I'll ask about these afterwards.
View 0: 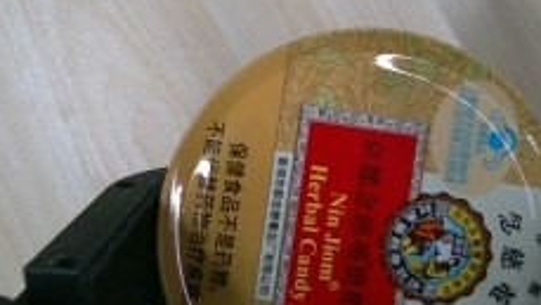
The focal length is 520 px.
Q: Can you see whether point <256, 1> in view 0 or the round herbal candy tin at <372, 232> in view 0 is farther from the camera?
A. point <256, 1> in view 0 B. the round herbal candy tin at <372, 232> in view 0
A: A
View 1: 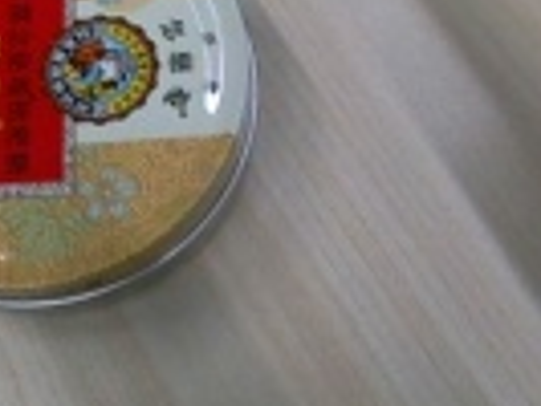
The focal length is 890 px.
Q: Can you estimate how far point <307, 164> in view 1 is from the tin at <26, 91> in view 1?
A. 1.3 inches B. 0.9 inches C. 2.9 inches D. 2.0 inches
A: D
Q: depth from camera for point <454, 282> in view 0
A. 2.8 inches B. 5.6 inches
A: A
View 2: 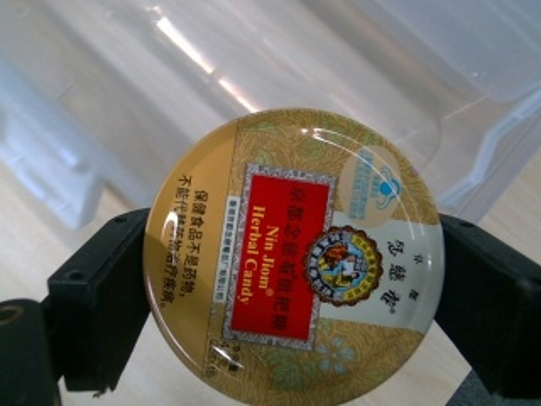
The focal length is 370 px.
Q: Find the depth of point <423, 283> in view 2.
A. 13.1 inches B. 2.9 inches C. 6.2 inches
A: B
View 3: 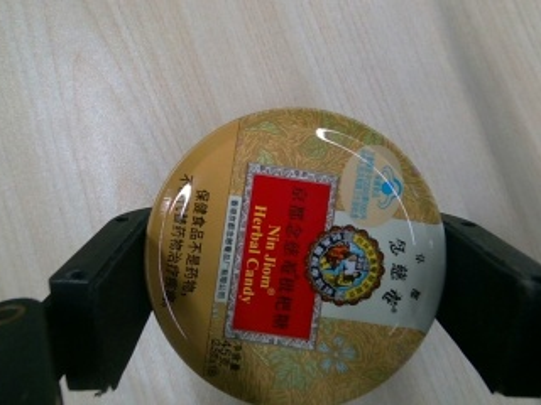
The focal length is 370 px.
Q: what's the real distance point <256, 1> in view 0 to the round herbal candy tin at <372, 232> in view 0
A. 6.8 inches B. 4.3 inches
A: B
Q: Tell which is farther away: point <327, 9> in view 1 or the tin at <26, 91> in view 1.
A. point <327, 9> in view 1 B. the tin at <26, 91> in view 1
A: A
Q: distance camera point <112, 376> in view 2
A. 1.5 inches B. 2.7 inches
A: B
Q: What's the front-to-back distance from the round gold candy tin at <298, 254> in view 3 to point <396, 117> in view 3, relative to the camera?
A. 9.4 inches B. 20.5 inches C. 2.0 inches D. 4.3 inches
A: C
